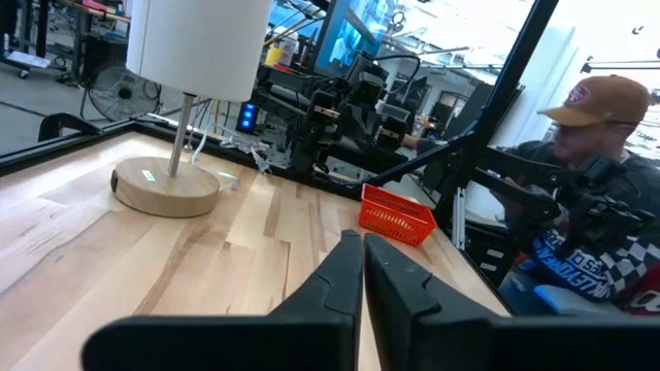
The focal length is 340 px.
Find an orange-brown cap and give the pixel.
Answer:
[598, 98]

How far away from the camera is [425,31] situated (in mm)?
4486

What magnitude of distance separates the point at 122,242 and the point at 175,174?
0.149m

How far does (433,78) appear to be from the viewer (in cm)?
443.8

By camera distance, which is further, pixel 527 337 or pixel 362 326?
pixel 362 326

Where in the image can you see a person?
[586,146]

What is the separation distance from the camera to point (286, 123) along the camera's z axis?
0.782m

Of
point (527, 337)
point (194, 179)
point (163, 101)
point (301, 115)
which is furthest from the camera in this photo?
point (163, 101)

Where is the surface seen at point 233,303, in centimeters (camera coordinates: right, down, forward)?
(-10.3, 12.0, 34.6)

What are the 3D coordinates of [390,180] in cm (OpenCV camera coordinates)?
(14.8, -2.0, 86.3)

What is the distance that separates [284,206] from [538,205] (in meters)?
0.635

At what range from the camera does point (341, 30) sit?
3.738 feet

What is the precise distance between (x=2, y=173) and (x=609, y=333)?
575 mm

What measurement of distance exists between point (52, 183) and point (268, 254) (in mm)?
286

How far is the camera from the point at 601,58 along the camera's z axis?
3619 mm

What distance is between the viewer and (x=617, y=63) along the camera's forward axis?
3.528 m

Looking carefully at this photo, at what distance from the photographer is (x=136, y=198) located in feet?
1.418

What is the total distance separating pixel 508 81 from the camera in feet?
2.524

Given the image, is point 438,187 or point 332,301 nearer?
point 332,301
